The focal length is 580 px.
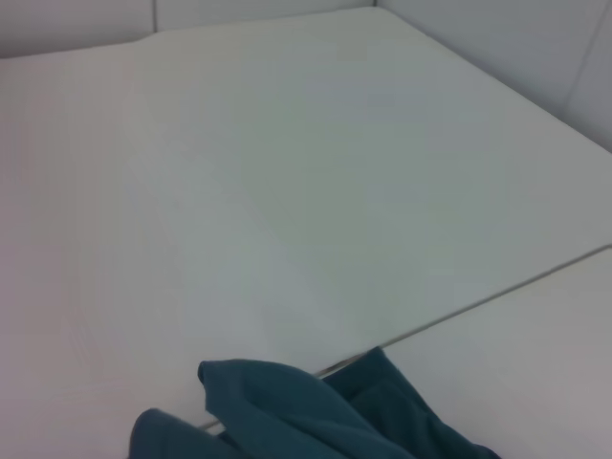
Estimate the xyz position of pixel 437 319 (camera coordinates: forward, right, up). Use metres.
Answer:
(0.464, 0.109, -0.068)

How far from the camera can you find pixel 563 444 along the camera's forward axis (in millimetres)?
391

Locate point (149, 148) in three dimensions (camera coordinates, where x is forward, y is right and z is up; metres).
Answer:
(0.598, -0.154, 0.087)

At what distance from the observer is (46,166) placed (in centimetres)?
55.9

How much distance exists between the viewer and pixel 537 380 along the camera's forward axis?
43.0 centimetres

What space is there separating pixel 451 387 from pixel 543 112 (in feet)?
1.519

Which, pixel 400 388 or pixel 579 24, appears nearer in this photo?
pixel 400 388

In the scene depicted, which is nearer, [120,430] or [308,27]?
[120,430]

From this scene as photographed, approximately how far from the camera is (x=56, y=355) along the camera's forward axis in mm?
406

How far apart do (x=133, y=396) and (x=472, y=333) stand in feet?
0.841

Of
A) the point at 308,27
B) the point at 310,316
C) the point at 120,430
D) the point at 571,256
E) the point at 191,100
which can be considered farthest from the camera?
the point at 308,27

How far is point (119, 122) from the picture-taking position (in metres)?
0.626

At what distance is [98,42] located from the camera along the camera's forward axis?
76.0 centimetres

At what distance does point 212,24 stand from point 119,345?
1.828 feet

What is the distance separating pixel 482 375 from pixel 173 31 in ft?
2.011

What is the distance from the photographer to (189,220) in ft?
1.716

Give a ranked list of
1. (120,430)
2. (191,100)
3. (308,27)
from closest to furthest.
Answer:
(120,430)
(191,100)
(308,27)

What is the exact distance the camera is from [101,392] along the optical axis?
38.8cm

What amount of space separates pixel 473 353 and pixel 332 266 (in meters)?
0.133

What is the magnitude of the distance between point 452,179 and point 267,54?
1.058 feet

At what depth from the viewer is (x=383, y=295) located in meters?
0.477

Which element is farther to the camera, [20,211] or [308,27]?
[308,27]

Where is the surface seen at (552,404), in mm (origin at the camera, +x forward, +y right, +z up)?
(414, 178, -121)
